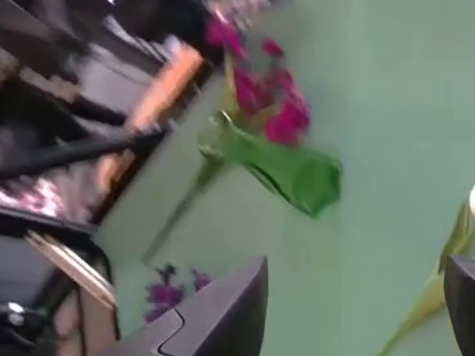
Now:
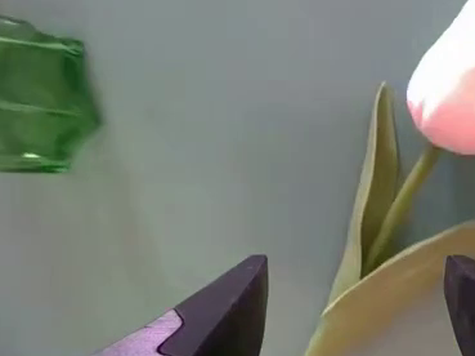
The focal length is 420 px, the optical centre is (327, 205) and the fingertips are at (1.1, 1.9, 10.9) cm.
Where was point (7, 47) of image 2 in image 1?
[314, 160]
